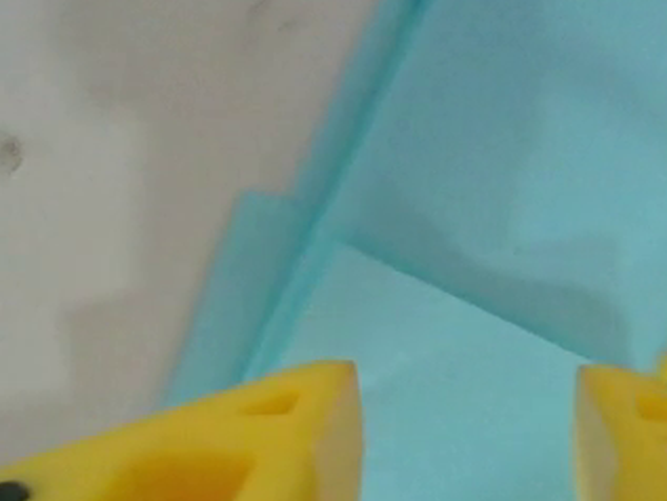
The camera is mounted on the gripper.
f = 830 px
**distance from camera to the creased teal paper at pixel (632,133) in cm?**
15.8

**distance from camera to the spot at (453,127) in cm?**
13.6

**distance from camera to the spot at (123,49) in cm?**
10.8

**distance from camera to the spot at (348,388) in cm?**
8.8

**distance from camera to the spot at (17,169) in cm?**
10.6

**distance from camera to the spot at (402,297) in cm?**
14.0

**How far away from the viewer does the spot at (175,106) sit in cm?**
11.3

